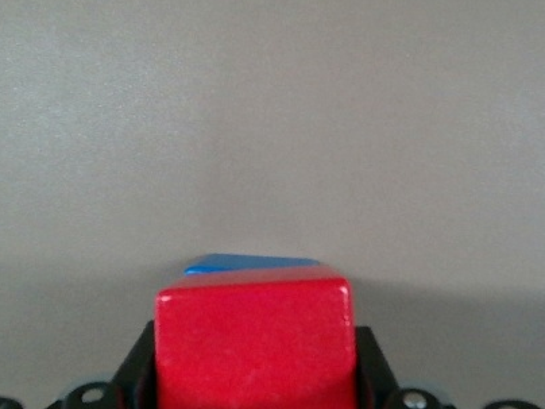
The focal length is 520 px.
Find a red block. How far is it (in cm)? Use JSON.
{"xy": [256, 346], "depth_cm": 13.4}
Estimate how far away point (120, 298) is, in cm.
22.6
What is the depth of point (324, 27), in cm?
23.4
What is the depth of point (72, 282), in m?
0.226
